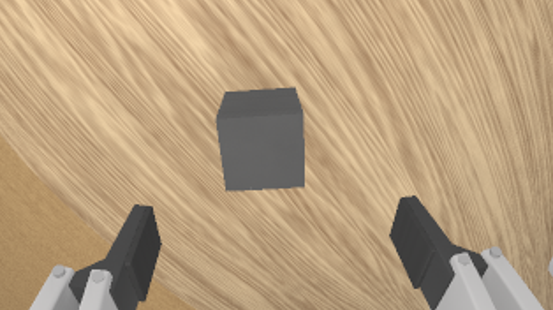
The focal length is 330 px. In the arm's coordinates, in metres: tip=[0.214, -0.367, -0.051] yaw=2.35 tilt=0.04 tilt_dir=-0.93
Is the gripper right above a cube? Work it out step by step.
Cube: at (261, 140)
Going straight down, the gripper lands at: (275, 167)
Offset right in the picture: about -0.008 m
Offset up in the picture: about 0.016 m
Picture right, in the arm's axes = (cos(yaw), sin(yaw)) = (cos(2.35), sin(2.35)) = (-0.703, 0.711)
Picture up, in the arm's axes = (-sin(yaw), cos(yaw)) = (-0.711, -0.703)
Move = offset right * picture right + offset up * picture up = -0.008 * (-0.703, 0.711) + 0.016 * (-0.711, -0.703) = (-0.006, -0.017) m
Target = tip + move = (0.214, -0.367) + (-0.006, -0.017) = (0.208, -0.384) m
Distance to move = sqrt((-0.006)^2 + (-0.017)^2) = 0.018 m
Lined up (within 0.02 m)? 0.018 < 0.02, so yes
